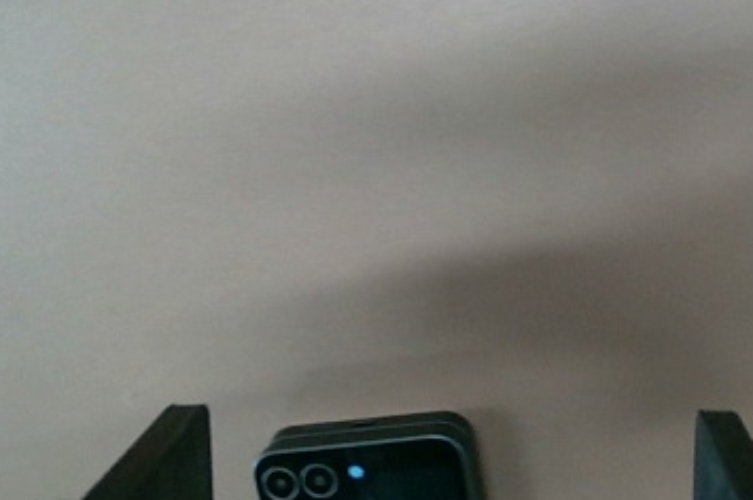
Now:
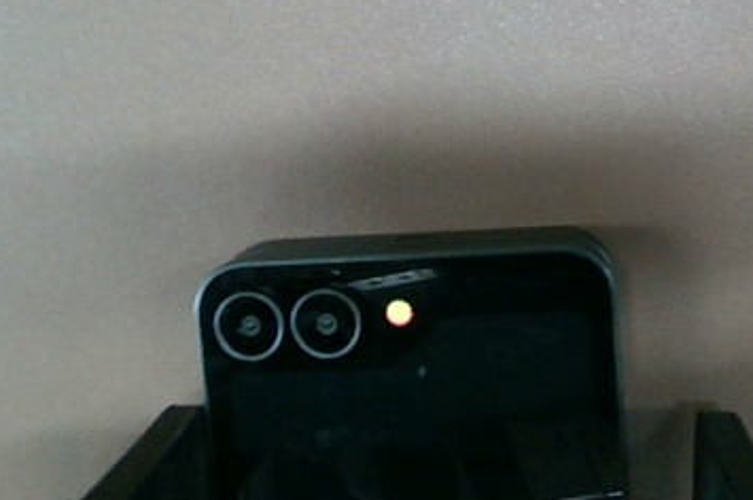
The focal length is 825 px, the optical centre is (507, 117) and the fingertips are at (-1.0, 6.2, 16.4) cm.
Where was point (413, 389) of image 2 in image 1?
out of view
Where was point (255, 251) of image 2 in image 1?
[279, 437]
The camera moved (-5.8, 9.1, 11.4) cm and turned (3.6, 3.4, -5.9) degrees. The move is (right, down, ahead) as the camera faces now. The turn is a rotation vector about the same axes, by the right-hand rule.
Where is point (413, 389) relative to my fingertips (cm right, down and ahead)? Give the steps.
In image 1: out of view, so can't triangulate
Estimated depth: about 13.8 cm
Right of the camera = (x - centre x) * depth / focal length = (413 - 507) * 13.8 / 825 = -1.6 cm
Down from the camera = (y - centre y) * depth / focal length = (389 - 117) * 13.8 / 825 = 4.5 cm
Offset = (right, down, depth) - fingertips = (-1.6, 4.5, 13.8) - (-1.0, 6.2, 16.4) = (-0.6, -1.7, -2.6) cm
Would the fingertips close on that exact spot? no
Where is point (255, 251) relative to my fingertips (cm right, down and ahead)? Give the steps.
In image 1: (279, 437)
Lens distortion: small
With the camera's turn undone = (279, 437) rotated by (-3.6, -3.4, 5.9) degrees = (182, 476)
Disparity in y = 476 - 251 = 225 px
Pixels from centre = 476 - 117 = 359 px
Depth = (focal length * move down - pixels from centre * move ahead) / disparity = (825 * 9.1 - 359 * 11.4) / 225 = (7507.5 - 4092.6) / 225 = 3414.9 / 225 = 15.2 cm
Right of the camera = (x - centre x) * depth / focal length = (255 - 507) * 15.2 / 825 = -4.6 cm
Down from the camera = (y - centre y) * depth / focal length = (251 - 117) * 15.2 / 825 = 2.5 cm
Offset = (right, down, depth) - fingertips = (-4.6, 2.5, 15.2) - (-1.0, 6.2, 16.4) = (-3.6, -3.7, -1.2) cm
Would the fingertips close on that exact spot? no
